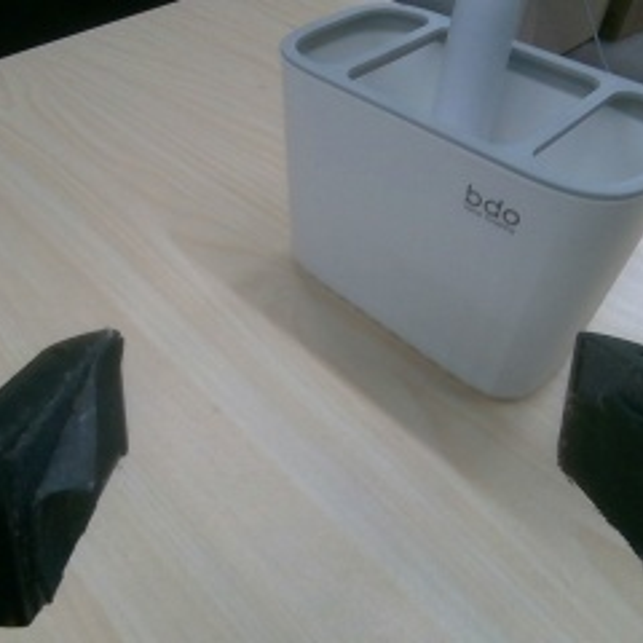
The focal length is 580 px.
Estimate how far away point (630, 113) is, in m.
0.210
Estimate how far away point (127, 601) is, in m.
0.203
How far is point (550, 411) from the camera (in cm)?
25.2
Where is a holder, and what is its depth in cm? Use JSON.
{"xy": [470, 212], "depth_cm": 19.8}
